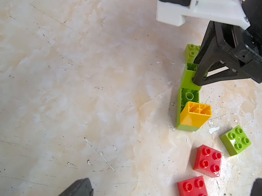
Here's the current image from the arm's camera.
| estimated depth of the green brick at (235, 140) | 24 centimetres. |
| the point at (39, 104) camera distance | 27 centimetres. |
| the point at (250, 72) depth estimate | 16 centimetres. |
| the point at (44, 181) distance from lens | 23 centimetres. |
| measured distance the point at (77, 148) to the green brick at (235, 140) | 22 centimetres. |
| the point at (220, 12) observed depth | 15 centimetres. |
| camera-to-point at (212, 63) distance | 19 centimetres. |
| estimated depth of the point at (17, 101) | 27 centimetres. |
